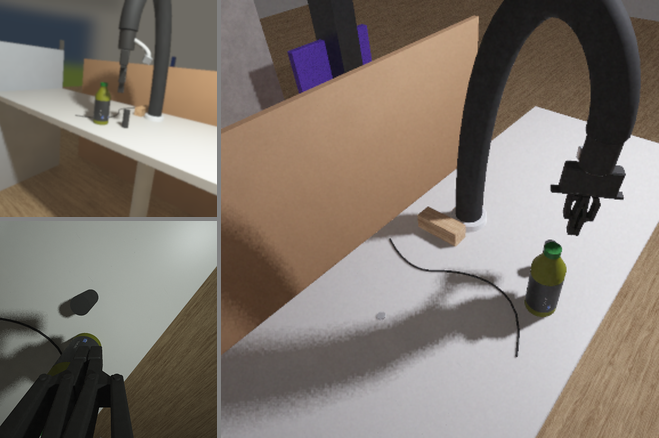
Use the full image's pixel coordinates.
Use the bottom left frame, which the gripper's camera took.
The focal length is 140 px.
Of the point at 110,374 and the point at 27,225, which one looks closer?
the point at 27,225

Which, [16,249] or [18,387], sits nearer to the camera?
[16,249]

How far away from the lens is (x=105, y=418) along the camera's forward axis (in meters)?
1.389

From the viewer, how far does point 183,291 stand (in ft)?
0.761

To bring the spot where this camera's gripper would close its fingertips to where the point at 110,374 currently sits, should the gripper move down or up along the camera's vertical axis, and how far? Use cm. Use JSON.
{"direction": "down", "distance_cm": 7.3}

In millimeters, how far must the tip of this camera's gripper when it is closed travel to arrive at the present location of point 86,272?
161

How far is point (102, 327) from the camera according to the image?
268 millimetres

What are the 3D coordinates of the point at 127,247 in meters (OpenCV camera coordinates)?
(0.029, -0.126, 0.215)

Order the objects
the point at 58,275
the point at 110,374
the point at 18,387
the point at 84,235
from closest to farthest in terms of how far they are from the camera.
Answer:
the point at 84,235
the point at 58,275
the point at 110,374
the point at 18,387

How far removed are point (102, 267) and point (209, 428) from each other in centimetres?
178.0

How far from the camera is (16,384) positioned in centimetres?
34.5

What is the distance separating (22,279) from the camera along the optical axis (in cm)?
24.8

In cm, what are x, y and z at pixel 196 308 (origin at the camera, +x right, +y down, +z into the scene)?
(58.0, -13.8, 92.2)

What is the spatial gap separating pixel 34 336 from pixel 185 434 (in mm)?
1741

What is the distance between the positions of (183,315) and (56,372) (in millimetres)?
973

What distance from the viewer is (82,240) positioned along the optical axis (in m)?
0.217

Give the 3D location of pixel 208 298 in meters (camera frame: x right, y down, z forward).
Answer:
(0.634, -0.193, 0.894)

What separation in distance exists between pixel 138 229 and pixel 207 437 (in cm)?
190.3

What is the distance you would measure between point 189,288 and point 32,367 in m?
0.355

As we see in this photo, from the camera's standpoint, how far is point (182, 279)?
0.740 feet

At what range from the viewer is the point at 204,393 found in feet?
3.846

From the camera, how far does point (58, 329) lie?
278 mm

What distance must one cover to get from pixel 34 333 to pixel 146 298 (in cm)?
22.8

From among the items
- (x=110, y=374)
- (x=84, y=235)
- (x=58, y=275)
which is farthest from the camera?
(x=110, y=374)

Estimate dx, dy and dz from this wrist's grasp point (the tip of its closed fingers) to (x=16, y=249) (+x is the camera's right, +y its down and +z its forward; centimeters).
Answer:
(-13.5, -15.6, 10.2)

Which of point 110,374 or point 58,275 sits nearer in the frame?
point 58,275
